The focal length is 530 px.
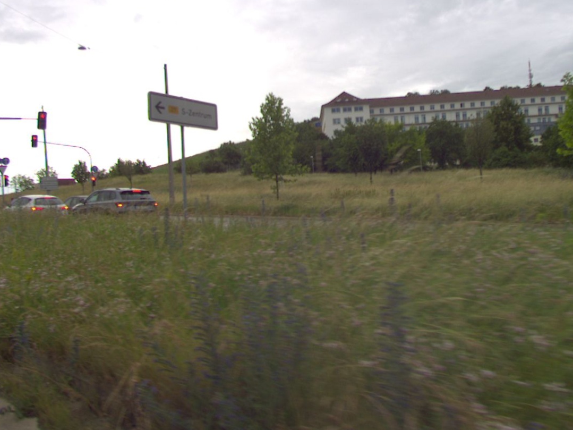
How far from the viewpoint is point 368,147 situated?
50971 mm

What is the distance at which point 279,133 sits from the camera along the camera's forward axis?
37.7 meters

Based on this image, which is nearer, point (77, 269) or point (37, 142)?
point (77, 269)

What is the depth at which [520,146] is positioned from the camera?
3046 inches

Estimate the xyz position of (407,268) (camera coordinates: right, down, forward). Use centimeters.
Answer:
(126, 54, 546)

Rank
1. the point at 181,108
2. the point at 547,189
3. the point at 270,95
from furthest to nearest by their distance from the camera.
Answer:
the point at 270,95, the point at 547,189, the point at 181,108

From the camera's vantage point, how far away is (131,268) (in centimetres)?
760

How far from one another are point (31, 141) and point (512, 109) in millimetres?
64629

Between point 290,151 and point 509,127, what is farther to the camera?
point 509,127

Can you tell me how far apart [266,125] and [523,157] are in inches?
1969

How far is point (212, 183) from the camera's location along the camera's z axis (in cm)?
7542

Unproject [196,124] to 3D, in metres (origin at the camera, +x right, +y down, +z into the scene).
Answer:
(-2.01, -1.98, 11.89)

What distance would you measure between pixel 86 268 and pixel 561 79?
76.9 ft

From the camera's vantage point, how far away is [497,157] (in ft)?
244

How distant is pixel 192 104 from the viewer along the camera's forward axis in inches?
466

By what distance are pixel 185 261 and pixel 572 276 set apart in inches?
195

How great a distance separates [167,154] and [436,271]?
36.1 metres

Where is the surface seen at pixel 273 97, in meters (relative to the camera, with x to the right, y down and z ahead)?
(-0.92, -8.23, 38.04)

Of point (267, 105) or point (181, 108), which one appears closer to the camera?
point (181, 108)

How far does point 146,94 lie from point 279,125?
26592 millimetres

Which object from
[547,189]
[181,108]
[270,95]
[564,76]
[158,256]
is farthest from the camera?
[270,95]

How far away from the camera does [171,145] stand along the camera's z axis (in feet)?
132

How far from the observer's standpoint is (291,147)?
37215 millimetres
